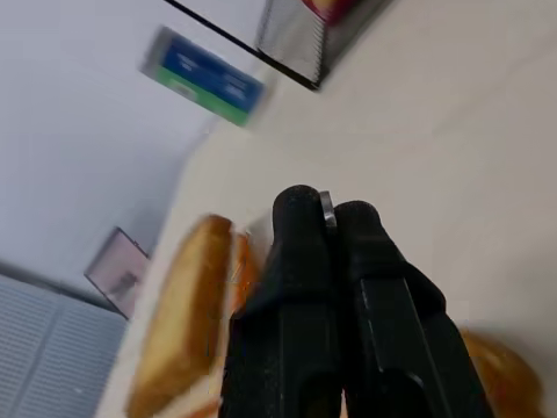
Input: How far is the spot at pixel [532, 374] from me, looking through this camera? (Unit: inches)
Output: 5.2 inches
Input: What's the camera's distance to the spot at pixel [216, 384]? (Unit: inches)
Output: 10.4 inches
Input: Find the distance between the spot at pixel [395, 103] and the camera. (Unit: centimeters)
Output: 27.2 centimeters
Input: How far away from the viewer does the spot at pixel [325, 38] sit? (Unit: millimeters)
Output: 440 millimeters
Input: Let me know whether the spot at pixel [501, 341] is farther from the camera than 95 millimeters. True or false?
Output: true
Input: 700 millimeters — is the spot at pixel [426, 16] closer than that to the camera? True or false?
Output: true
